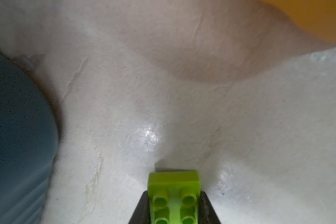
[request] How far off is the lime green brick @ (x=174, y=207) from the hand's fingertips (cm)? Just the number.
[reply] 1.3
